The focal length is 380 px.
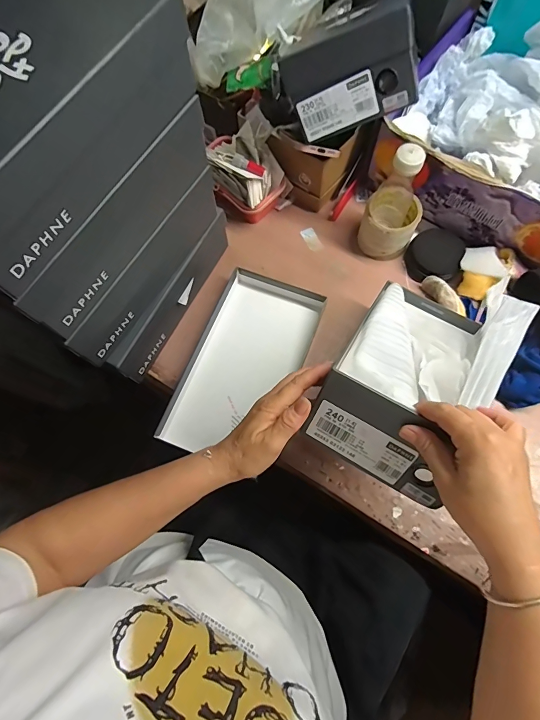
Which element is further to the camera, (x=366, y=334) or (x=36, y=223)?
(x=366, y=334)

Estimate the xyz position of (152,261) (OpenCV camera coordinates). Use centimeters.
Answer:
(-15.6, -13.0, 50.7)

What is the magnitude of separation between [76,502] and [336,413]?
27.0cm

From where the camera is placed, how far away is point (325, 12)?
0.70 meters

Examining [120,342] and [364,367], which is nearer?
[364,367]

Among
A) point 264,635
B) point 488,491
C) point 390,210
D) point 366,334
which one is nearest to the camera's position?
point 488,491

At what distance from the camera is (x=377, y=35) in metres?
0.45

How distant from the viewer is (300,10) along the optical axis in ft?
2.08

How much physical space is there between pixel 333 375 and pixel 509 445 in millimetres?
149

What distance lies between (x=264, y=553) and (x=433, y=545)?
23.2 centimetres

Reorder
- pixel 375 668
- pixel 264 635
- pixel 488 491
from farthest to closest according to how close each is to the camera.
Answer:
pixel 375 668 → pixel 264 635 → pixel 488 491

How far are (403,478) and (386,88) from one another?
474mm

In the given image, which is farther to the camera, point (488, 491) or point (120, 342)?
point (120, 342)

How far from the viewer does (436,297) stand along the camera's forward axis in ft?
2.05

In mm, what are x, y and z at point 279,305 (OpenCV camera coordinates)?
(17, -92, 647)

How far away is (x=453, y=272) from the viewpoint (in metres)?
0.64

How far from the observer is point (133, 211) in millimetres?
432

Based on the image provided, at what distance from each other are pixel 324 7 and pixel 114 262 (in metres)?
0.66

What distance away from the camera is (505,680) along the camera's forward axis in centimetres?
27.3

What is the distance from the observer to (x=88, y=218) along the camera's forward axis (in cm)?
37.5

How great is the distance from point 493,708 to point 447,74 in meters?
0.82

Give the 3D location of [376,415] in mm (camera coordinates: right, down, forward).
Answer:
(99, 51, 356)

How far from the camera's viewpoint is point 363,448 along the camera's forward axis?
1.234 feet
